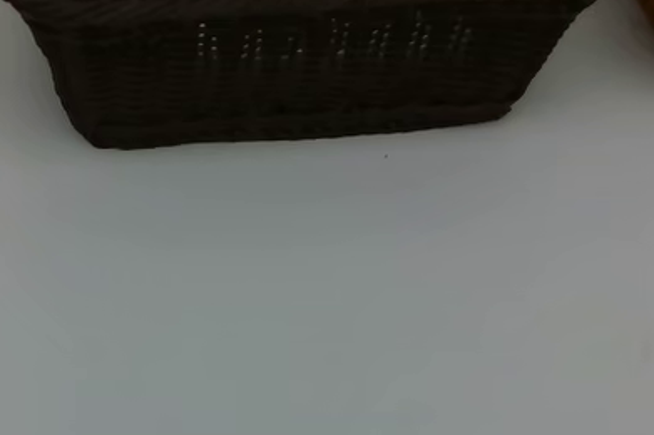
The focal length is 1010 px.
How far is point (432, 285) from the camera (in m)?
0.470
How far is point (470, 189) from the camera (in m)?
0.505
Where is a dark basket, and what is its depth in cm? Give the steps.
Position in the image: (300, 69)
Opposite edges: (40, 51), (551, 51)
Apparent span = 551 - 40 = 511 px
Actual span ≈ 24.2 cm
Distance = focal length × actual span / apparent span = 1010 × 24.2 / 511 = 47.8 cm
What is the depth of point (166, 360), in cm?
44.7
